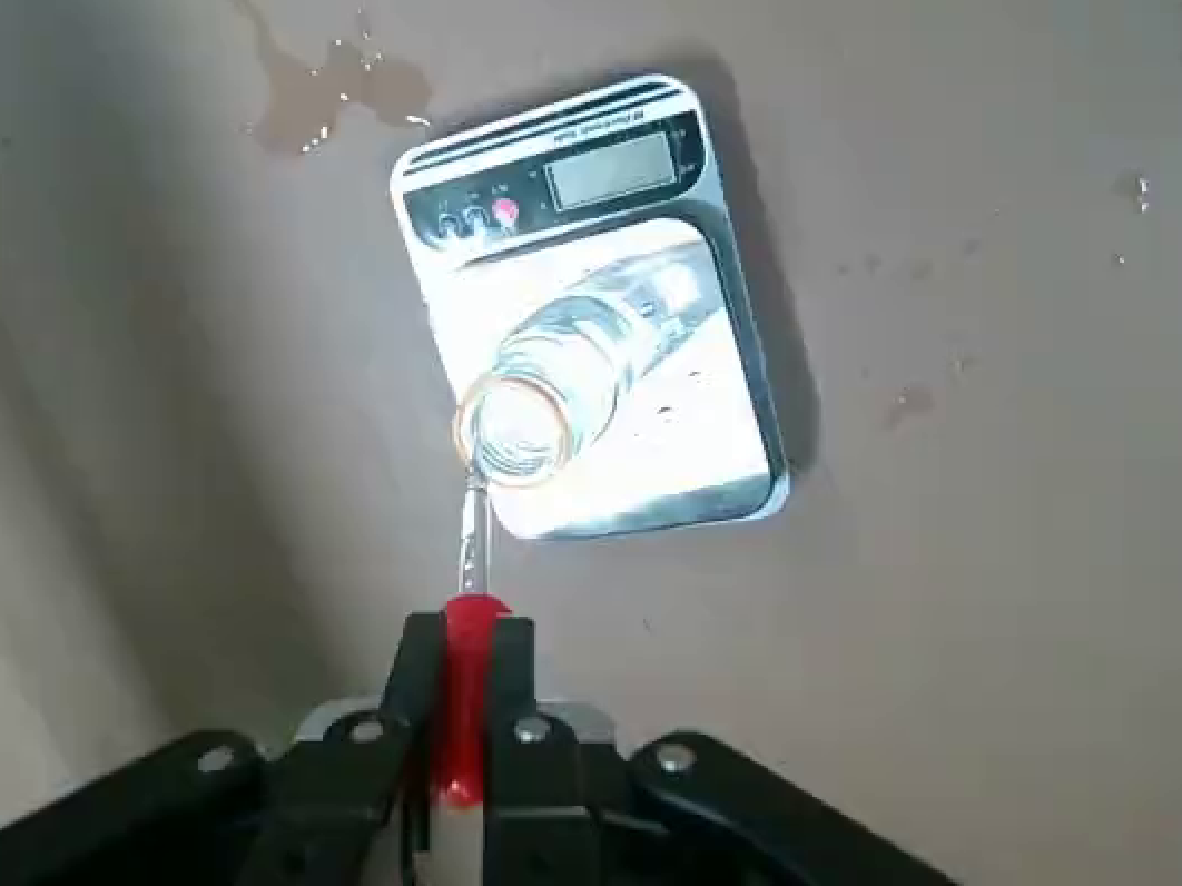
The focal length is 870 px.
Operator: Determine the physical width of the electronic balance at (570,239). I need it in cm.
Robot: 14.1 centimetres
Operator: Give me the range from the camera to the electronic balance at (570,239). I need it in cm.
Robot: 37.6 centimetres
